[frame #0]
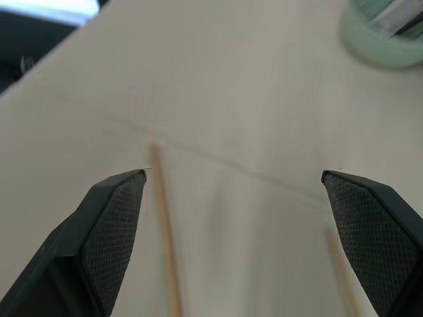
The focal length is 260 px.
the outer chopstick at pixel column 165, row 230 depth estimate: 21 centimeters
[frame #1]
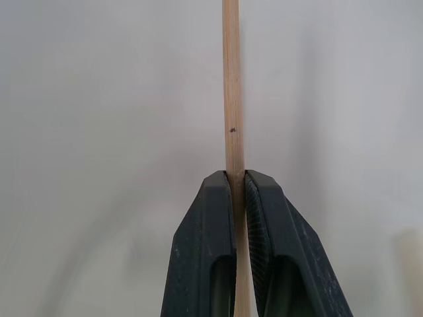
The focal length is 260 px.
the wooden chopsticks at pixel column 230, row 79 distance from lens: 10 centimeters
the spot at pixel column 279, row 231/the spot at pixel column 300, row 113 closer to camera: the spot at pixel column 279, row 231
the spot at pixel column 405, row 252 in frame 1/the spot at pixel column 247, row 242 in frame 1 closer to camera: the spot at pixel column 247, row 242 in frame 1
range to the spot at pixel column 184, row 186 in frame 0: 23 centimeters
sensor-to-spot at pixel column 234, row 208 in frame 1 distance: 9 centimeters
